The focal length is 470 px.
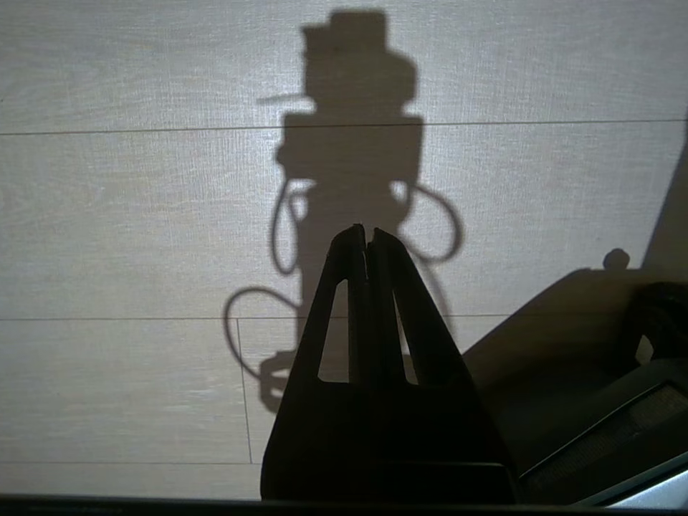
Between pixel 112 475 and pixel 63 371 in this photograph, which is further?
pixel 112 475

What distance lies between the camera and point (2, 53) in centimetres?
41.3

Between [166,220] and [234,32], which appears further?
[166,220]

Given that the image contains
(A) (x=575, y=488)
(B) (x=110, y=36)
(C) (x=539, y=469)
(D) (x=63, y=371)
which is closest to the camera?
(A) (x=575, y=488)

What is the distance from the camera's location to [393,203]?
463 millimetres

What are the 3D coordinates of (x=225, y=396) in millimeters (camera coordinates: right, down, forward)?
(-137, 160, 532)

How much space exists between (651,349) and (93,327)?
1.836ft

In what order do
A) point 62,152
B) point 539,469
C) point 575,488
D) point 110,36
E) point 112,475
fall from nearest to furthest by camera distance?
point 575,488, point 539,469, point 110,36, point 62,152, point 112,475

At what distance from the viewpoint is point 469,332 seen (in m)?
0.507

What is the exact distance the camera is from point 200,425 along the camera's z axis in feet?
1.788

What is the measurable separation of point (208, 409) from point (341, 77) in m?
0.391

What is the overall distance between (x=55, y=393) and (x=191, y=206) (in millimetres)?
290

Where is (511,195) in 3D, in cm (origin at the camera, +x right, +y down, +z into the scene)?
(16.2, -6.1, 46.2)

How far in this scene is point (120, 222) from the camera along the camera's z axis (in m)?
0.464

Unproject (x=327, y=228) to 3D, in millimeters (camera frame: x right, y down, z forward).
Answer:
(-17, -30, 469)

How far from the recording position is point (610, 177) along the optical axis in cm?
45.8

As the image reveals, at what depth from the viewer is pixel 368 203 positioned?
462mm

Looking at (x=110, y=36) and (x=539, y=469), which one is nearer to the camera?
(x=539, y=469)

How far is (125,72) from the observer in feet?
1.379

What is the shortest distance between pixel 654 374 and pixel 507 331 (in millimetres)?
191

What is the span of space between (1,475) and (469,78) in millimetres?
720

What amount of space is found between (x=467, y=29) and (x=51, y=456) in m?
0.668

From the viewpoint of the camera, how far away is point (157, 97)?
427mm
